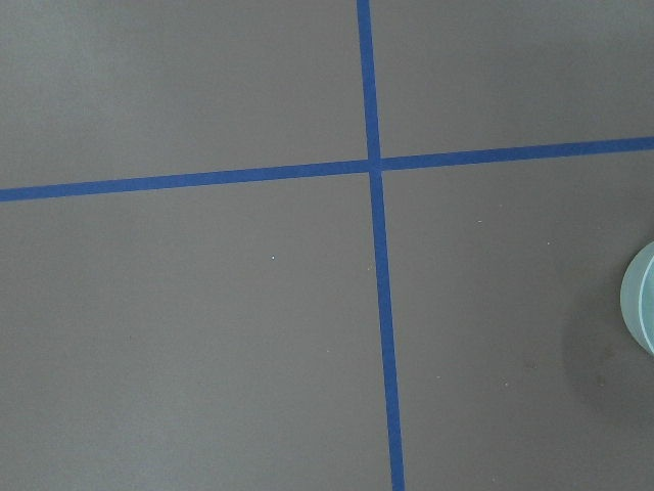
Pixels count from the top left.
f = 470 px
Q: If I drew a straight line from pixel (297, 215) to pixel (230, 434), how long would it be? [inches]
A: around 7.3 inches
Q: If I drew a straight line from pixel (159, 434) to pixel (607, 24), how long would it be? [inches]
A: around 19.1 inches
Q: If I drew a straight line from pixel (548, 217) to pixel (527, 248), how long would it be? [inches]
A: around 1.1 inches
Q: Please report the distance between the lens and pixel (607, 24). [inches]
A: around 14.5 inches
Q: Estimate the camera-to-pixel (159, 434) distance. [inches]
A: around 15.3 inches
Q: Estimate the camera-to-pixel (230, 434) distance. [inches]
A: around 15.2 inches
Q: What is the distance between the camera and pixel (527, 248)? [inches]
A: around 14.7 inches
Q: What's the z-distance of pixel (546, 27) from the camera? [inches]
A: around 14.6 inches
